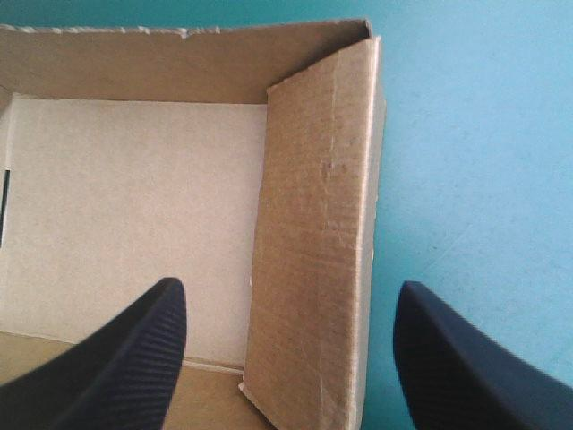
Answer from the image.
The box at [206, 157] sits 0.194 m from the gripper's fingertips.
